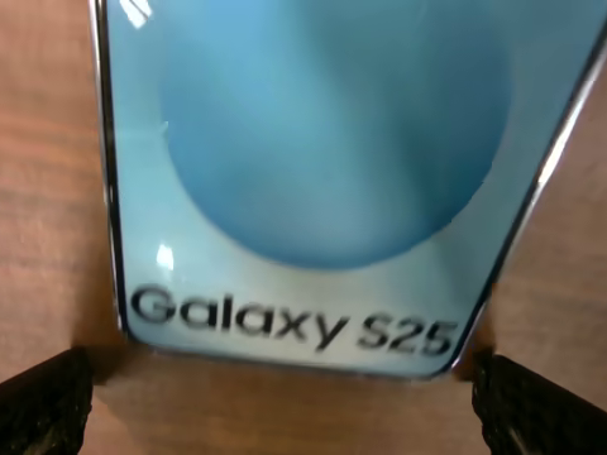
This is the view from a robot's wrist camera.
So how far away from us is the phone at (314, 164) in this picture? Report lengths in meters. Roughly is fine. Just the number.
0.07
Of point (80, 411) and point (252, 92), which sits deeper in the scene?
point (80, 411)
Give the depth of point (449, 216) relative to the camera. Report lengths in meters. Roughly is fine. Just the number.
0.08
What depth would a depth sensor at the camera report for point (127, 230)? Report lengths in meters. Roughly is fine. Just the number.
0.08
Distance between the phone at (314, 164) and point (80, 411) please
Report lengths in meters. Roughly is fine. Just the number.
0.08
What's the camera depth reading for point (19, 281)? Report lengths in meters. Roughly is fine. Just the number.
0.08
How far into the scene is point (326, 92), counting from the camera? Report lengths in meters. Roughly is fine. Just the number.
0.06
